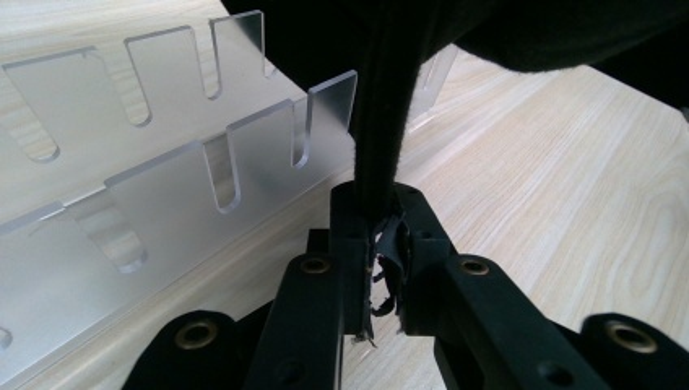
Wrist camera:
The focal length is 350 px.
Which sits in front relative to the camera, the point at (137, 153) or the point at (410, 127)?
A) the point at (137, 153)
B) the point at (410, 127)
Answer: A) the point at (137, 153)
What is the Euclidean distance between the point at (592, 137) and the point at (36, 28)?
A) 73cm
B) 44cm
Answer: B) 44cm
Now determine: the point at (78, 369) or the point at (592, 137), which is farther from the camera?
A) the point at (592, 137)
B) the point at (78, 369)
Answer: A) the point at (592, 137)
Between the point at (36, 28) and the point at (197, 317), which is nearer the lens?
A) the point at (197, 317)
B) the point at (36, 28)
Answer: A) the point at (197, 317)
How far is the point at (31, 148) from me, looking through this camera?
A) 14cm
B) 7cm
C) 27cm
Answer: A) 14cm
